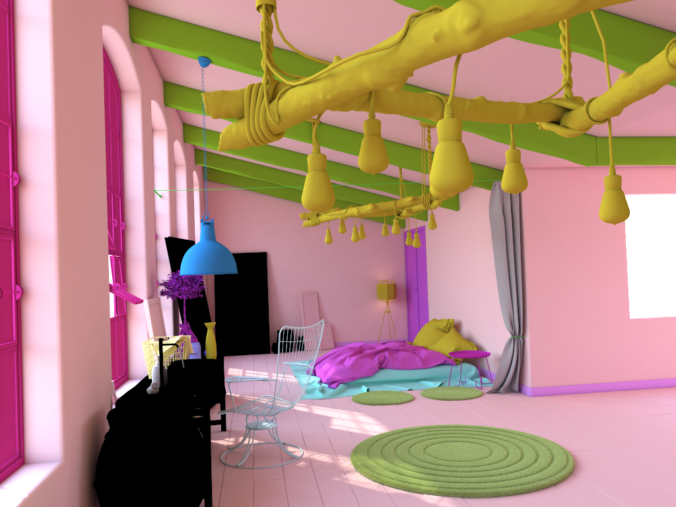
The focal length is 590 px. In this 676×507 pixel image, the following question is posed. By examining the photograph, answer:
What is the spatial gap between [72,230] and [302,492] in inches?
100

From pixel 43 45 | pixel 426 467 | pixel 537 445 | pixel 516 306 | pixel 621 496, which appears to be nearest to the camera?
pixel 43 45

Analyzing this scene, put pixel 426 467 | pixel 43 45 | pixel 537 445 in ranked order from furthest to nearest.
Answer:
pixel 537 445 > pixel 426 467 > pixel 43 45

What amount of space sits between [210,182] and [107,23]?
8.53 metres

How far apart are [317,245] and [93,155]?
9.38 meters

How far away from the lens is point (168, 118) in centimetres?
762

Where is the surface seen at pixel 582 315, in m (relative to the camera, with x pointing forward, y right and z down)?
(7.60, 3.17, 0.72)

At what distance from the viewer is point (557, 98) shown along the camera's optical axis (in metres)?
2.34

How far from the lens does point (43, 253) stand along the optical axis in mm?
3145

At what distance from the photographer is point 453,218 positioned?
10137 mm

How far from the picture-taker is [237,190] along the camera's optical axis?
1298 centimetres

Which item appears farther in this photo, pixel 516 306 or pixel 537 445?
pixel 516 306

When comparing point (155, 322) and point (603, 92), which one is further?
point (155, 322)

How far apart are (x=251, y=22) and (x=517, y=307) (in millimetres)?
4815

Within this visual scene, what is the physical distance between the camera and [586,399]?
7.22 metres

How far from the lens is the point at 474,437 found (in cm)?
556

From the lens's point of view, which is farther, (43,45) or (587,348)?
(587,348)

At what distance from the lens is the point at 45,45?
125 inches

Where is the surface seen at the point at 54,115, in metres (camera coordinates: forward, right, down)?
(3.18, -1.54, -0.78)

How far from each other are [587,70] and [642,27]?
80cm

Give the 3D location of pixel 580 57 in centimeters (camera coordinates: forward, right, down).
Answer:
(436, 181, -151)

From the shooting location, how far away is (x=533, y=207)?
7.55m

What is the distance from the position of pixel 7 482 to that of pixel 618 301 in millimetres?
7189
